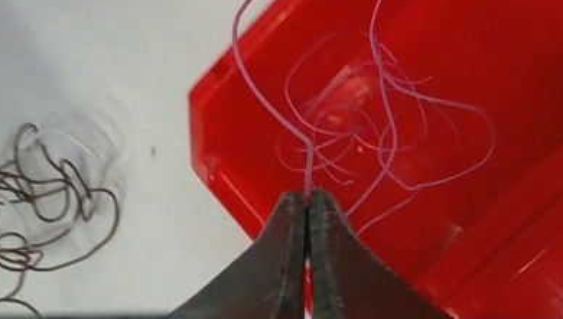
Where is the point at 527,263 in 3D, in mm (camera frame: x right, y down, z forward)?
(76, 32, 190)

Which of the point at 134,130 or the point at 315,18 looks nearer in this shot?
the point at 315,18

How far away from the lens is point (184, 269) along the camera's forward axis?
33.4cm

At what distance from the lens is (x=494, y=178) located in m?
0.27

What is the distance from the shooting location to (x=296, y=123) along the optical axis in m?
0.30

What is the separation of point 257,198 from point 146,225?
101 millimetres

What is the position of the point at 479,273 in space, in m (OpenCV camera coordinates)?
(0.062, 0.036, 0.194)

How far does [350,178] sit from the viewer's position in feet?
0.97

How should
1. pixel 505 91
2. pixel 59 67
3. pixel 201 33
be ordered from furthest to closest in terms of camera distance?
pixel 59 67, pixel 201 33, pixel 505 91

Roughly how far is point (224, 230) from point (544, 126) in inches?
6.44

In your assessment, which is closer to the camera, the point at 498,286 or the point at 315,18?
the point at 498,286

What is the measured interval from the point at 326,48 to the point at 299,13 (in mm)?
38

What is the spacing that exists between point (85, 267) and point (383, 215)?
177 millimetres

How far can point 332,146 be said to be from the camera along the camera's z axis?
29.9 centimetres

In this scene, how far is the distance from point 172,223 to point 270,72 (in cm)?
12.2

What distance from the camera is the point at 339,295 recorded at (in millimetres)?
85

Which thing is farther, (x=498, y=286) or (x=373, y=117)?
(x=373, y=117)

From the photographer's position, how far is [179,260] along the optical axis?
336 mm

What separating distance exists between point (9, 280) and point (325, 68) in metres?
0.24

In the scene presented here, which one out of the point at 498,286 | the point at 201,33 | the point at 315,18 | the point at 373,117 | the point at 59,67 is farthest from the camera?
the point at 59,67

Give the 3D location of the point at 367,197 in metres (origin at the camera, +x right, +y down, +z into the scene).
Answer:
(0.040, 0.017, 0.291)

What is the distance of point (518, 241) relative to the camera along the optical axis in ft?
0.62

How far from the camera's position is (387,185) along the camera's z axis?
0.941 feet
